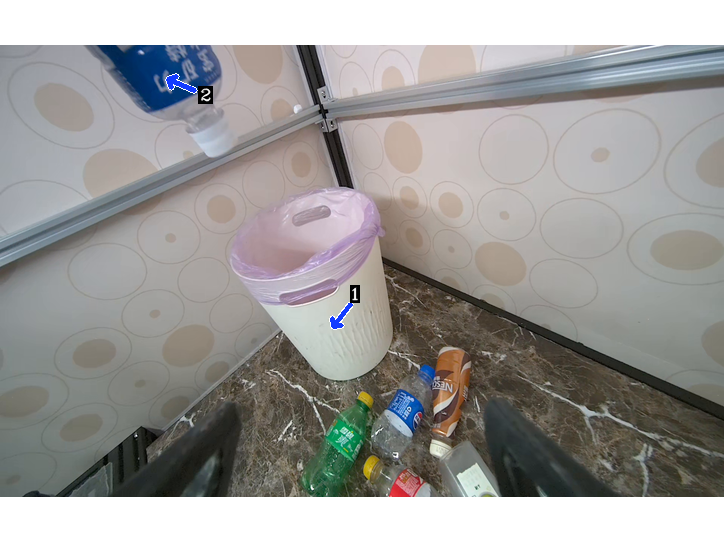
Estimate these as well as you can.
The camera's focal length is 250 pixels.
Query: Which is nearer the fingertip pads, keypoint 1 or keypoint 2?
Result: keypoint 2
